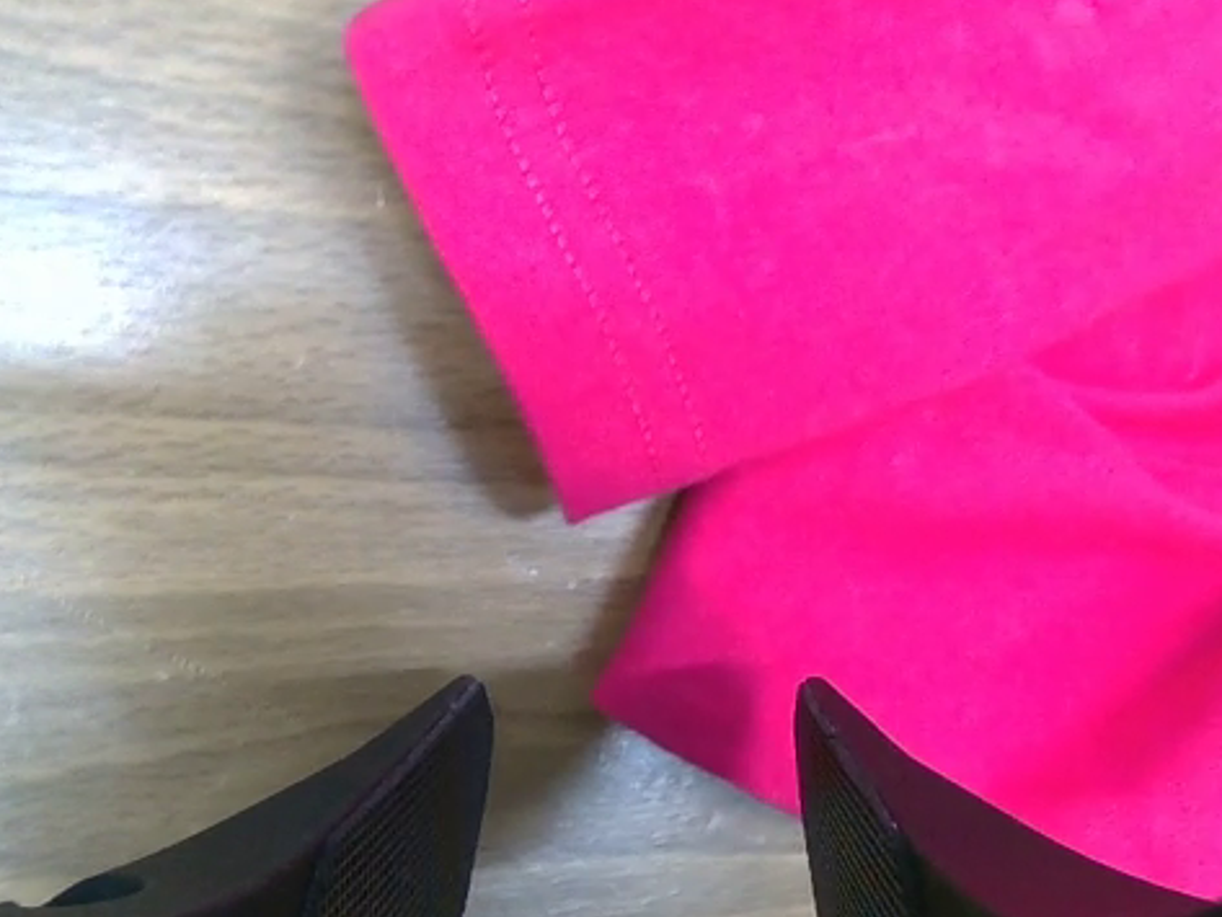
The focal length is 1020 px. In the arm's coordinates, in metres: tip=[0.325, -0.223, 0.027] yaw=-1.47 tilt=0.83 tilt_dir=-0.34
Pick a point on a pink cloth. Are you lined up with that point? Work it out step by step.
Pink cloth: pixel (1042, 295)
Spot straight below the gripper: (612, 691)
Error right in the image: about 0.061 m
Error up in the image: about 0.060 m
Image right, in the arm's axes = (cos(yaw), sin(yaw)) = (cos(-1.47), sin(-1.47)) = (0.101, -0.995)
Image up, in the arm's axes = (-sin(yaw), cos(yaw)) = (0.995, 0.101)
Move = error right * image right + error up * image up = 0.061 * (0.101, -0.995) + 0.060 * (0.995, 0.101) = (0.066, -0.055) m
New position = tip + move = (0.325, -0.223) + (0.066, -0.055) = (0.391, -0.278) m
Length of the move = sqrt(0.066^2 + (-0.055)^2) = 0.086 m
Lined up (within 0.02 m)? 0.086 >= 0.02, so no
